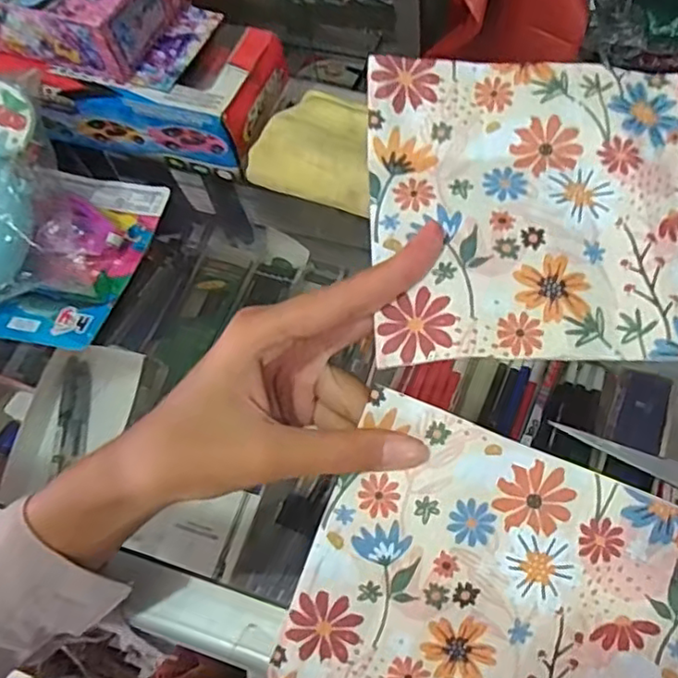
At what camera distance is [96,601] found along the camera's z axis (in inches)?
11.42

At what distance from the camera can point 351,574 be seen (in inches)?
9.52

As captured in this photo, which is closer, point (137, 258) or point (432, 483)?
point (432, 483)

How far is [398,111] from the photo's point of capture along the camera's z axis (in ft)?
0.850

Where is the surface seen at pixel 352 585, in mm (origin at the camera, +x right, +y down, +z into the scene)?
(6, 94, 242)

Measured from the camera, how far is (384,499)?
0.782 ft

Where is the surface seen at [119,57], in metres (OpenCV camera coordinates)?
(-0.134, -0.177, 0.418)

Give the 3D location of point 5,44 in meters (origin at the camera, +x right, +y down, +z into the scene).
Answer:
(-0.216, -0.194, 0.448)

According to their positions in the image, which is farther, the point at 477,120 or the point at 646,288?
the point at 477,120

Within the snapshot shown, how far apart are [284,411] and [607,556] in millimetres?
138

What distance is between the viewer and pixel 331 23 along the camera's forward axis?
1260mm

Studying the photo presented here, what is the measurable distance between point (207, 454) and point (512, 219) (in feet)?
0.477

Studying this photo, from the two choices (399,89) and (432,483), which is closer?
(432,483)

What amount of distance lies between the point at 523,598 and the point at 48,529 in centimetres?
19.1

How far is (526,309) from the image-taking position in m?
0.219

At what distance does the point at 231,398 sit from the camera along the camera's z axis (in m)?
0.237

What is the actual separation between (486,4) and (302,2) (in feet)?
1.439

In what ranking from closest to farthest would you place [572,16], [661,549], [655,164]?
[661,549], [655,164], [572,16]

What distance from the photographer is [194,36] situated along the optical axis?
445mm

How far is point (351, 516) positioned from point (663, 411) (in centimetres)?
40.9

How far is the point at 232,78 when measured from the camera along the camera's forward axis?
424mm

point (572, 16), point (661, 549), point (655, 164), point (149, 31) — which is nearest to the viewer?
point (661, 549)

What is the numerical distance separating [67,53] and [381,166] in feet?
0.910
